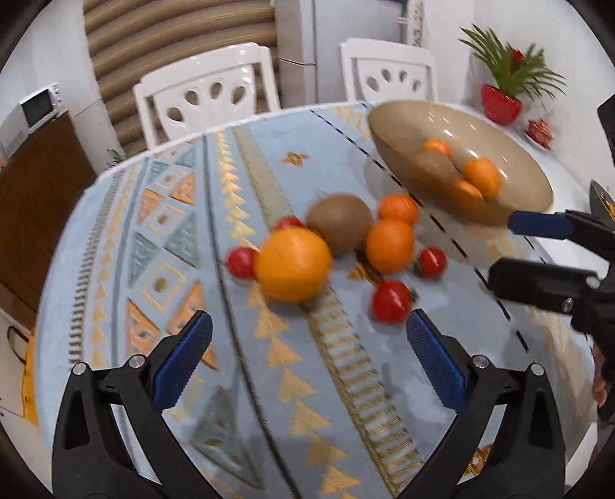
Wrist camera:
Judging by eye, the table located at (115, 269) is 8.5 inches from the camera.
In the real scene, the kiwi located at (339, 223) and the bowl located at (404, 127) are separated by 9.7 inches, point to point.
Of the bowl located at (404, 127) and point (438, 351), the camera is farther from the bowl located at (404, 127).
The camera sees point (298, 283) at a depth of 6.3 inches.
From the table located at (115, 269) to point (292, 402) it is 9.6 inches.
distance from point (356, 357) to point (298, 283) is roughly 2.8 inches
